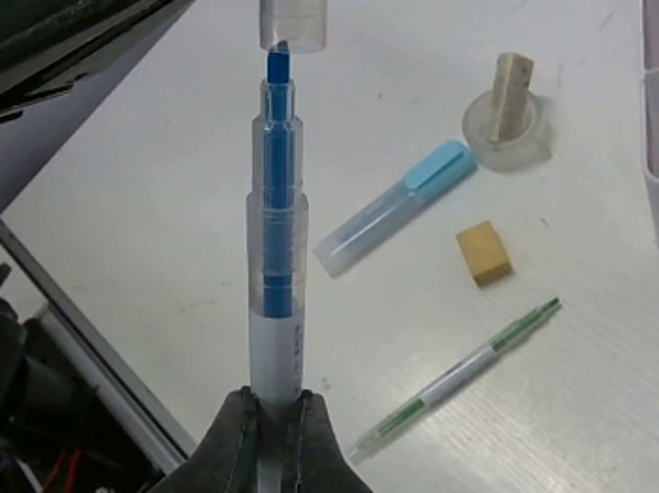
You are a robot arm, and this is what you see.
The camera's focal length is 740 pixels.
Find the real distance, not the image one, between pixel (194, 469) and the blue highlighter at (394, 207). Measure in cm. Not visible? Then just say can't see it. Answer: 38.6 centimeters
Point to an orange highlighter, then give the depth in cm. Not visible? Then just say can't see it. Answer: can't see it
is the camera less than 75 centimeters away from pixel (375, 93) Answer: yes
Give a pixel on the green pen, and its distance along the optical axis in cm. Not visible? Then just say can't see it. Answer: (460, 377), 40.6 centimeters
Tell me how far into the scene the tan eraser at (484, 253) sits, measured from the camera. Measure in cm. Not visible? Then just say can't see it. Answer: 43.2 centimeters
